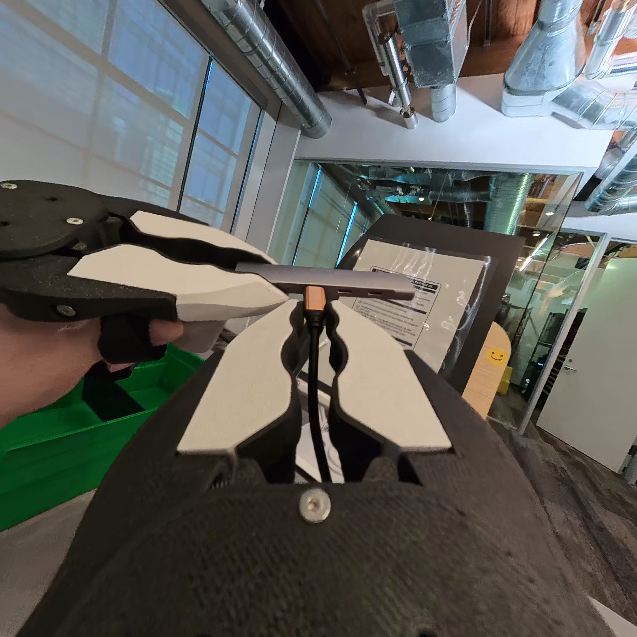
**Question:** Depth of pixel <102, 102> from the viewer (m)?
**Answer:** 2.125 m

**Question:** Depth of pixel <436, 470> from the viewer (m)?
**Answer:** 0.060 m

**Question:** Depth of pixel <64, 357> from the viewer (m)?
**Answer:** 0.126 m

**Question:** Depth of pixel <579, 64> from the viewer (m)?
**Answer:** 1.789 m

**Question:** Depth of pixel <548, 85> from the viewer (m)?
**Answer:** 1.875 m

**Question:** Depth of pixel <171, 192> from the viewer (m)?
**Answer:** 2.743 m

